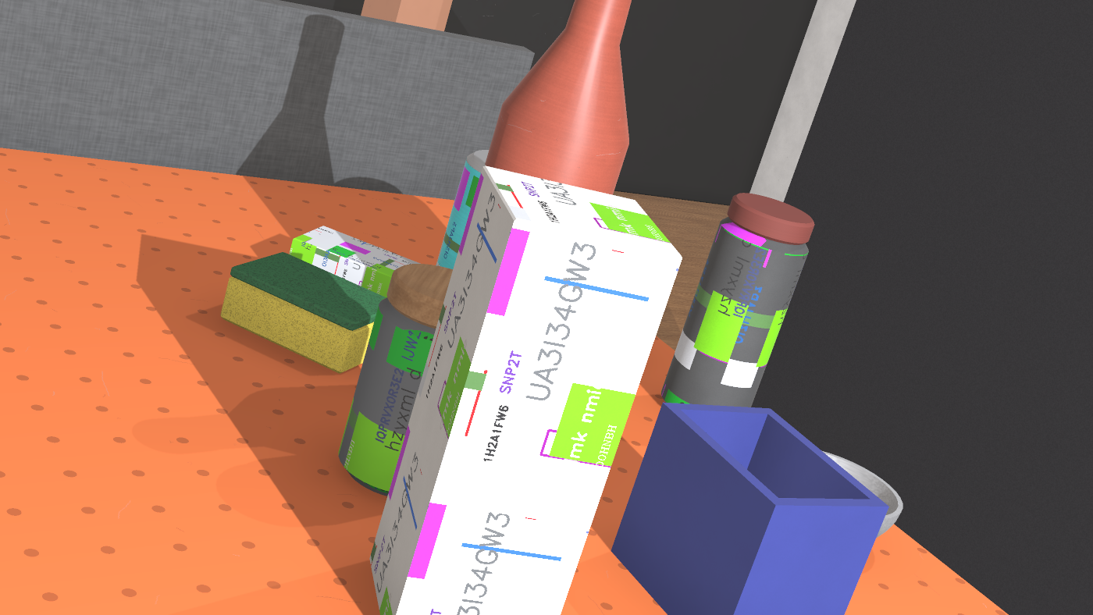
Operator: Is the box at column 521, row 399 or the sponge at column 302, row 309 the nearer one?
a: the box b: the sponge
Robot: a
Operator: How far away from the viewer does the jar at column 739, row 303 sit?
a: 0.450 m b: 0.950 m
Robot: b
Operator: Give me the range from the camera to the bin at column 737, row 524.
a: 0.698 m b: 1.885 m c: 1.147 m
Robot: a
Operator: Distance from camera to point column 642, row 468: does it exceed 1 m?
a: No b: Yes
Robot: a
